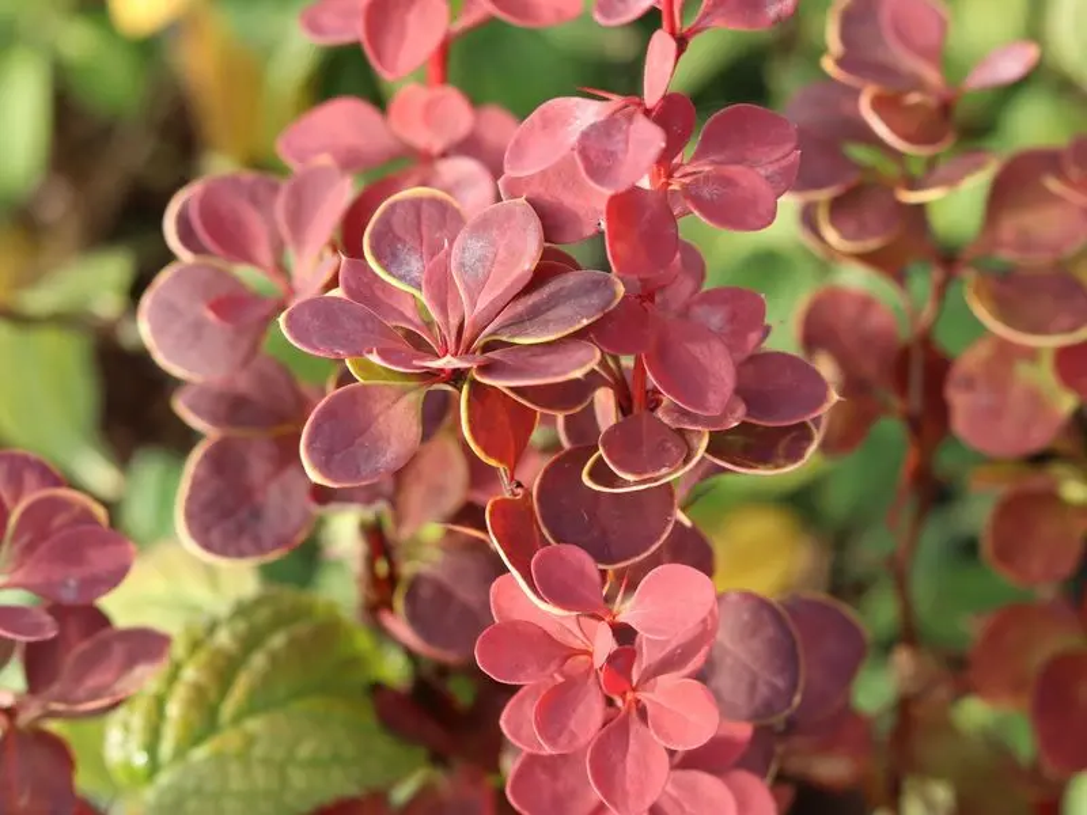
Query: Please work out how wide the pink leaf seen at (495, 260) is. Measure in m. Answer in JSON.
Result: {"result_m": 0.01}
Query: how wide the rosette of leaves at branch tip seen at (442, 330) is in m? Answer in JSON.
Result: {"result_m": 0.04}
